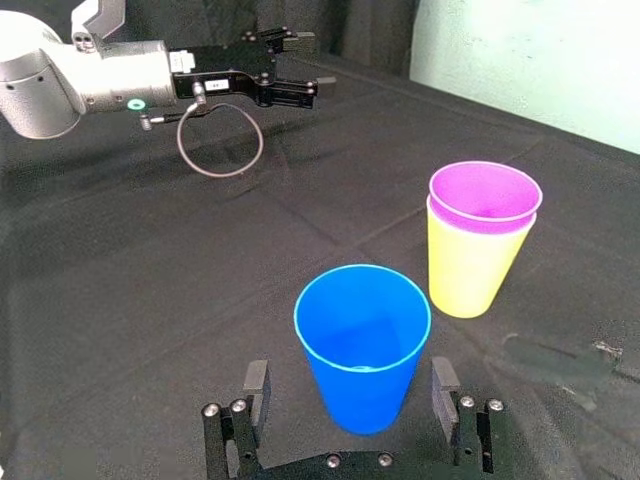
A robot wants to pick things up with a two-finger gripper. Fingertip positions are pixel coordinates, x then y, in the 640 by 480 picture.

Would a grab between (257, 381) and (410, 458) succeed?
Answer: No

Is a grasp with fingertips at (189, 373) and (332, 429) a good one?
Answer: No

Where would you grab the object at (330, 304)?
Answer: [[280, 345], [446, 349]]

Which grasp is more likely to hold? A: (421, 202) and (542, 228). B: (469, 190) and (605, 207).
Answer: A

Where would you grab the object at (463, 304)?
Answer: [[410, 213], [547, 239]]

